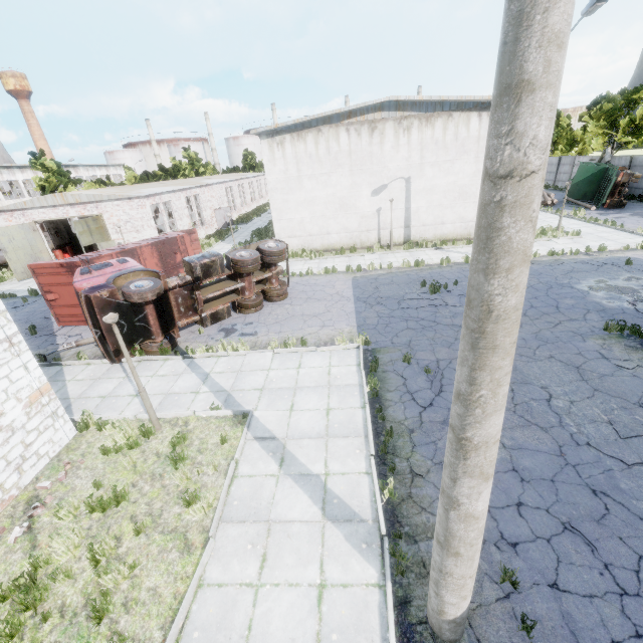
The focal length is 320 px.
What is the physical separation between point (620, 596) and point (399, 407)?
4.73 metres

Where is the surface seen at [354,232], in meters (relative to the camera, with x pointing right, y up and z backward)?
(2.33, 6.35, -22.95)

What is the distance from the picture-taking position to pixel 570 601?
457 cm

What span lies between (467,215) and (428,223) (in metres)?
2.64

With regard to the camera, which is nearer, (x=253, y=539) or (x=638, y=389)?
(x=253, y=539)

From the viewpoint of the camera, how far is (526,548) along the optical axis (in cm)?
522

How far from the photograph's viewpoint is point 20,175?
161ft

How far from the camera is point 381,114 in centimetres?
1972

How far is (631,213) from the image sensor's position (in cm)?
2541

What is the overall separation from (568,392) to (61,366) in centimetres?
1660

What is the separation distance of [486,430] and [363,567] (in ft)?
13.2

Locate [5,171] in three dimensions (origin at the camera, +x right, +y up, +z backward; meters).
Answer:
(-46.19, 21.96, -47.00)

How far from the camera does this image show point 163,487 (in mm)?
6906

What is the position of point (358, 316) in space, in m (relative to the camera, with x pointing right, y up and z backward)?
(1.54, 0.19, -13.46)

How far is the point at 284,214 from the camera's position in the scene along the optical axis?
2262 cm

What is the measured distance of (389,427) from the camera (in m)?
7.82

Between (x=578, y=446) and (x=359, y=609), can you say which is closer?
(x=359, y=609)

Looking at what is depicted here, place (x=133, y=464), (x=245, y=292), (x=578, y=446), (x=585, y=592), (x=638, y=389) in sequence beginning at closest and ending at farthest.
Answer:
(x=585, y=592), (x=578, y=446), (x=133, y=464), (x=638, y=389), (x=245, y=292)

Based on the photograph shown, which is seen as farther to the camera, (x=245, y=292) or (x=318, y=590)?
(x=245, y=292)

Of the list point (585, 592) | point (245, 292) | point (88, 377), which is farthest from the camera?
point (245, 292)

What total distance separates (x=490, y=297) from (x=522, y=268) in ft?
0.86

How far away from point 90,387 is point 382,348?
982 cm

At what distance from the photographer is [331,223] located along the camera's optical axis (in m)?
22.8
